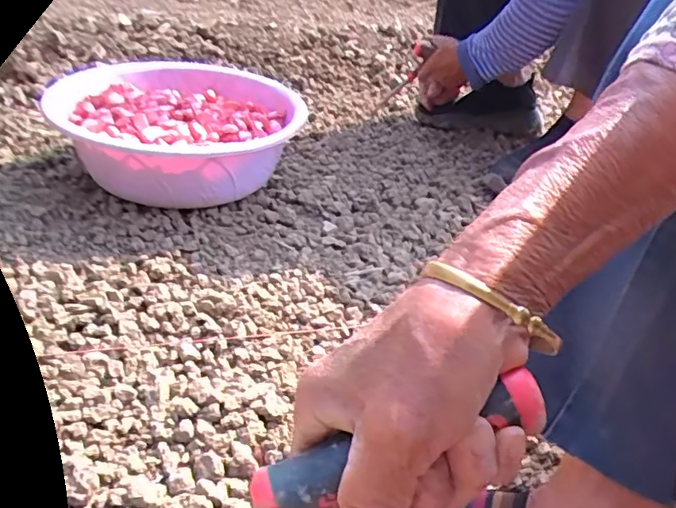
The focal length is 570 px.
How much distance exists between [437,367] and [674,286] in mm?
215

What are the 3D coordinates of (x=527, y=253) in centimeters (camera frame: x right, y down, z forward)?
(7.0, 0.0, 21.1)

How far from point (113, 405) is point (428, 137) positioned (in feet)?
2.867

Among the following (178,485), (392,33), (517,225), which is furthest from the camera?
(392,33)

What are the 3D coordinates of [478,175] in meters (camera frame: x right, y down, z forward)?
(0.263, -0.147, 1.063)

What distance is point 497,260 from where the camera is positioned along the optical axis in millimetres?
207

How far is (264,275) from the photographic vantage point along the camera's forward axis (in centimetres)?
73.1

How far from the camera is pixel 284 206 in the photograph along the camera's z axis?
870 millimetres

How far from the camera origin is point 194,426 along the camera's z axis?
51.5cm

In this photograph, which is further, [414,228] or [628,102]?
[414,228]

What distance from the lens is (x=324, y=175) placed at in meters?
1.006

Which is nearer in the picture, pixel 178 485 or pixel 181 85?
pixel 178 485

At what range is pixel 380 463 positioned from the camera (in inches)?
7.67

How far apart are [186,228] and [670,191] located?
2.171ft

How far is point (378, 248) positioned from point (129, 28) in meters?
1.039

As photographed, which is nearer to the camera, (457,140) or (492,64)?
(492,64)

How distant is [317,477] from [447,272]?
91mm

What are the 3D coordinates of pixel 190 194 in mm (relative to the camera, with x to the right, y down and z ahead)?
(-211, -86, 812)

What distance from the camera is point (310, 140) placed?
112.5 centimetres

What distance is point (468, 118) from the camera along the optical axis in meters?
1.290

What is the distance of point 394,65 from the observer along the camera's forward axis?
1.539m

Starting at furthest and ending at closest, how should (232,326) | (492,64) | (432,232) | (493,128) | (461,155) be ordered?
1. (493,128)
2. (461,155)
3. (492,64)
4. (432,232)
5. (232,326)

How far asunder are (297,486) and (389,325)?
7.0 centimetres
